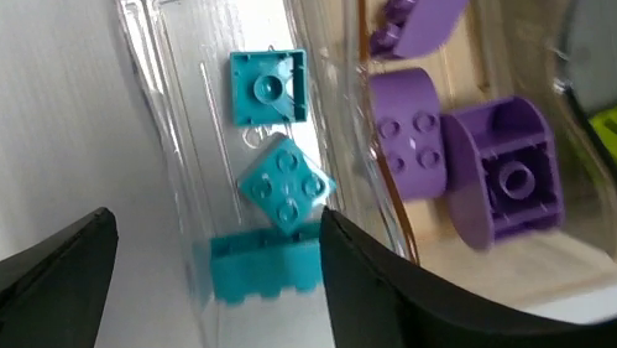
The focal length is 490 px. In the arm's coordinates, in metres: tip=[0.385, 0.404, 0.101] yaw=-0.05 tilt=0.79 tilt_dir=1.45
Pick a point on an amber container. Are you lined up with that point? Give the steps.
Amber container: pixel (534, 276)
Where the gripper would land, going straight down: (212, 183)
Gap right in the image ≈ 0.128 m
Gap up in the image ≈ -0.032 m
Image right, in the arm's axes = (cos(yaw), sin(yaw)) = (cos(-0.05), sin(-0.05)) = (0.999, -0.050)
Image up, in the arm's axes = (-sin(yaw), cos(yaw)) = (0.050, 0.999)
Move = gap right · image right + gap up · image up = 0.128 · (0.999, -0.050) + (-0.032) · (0.050, 0.999) = (0.126, -0.038) m
Goal = tip + move = (0.385, 0.404) + (0.126, -0.038) = (0.511, 0.366) m
Length of the move = √(0.126² + (-0.038)²) = 0.132 m
Lined up (within 0.02 m)? 0.132 ≥ 0.02, so no
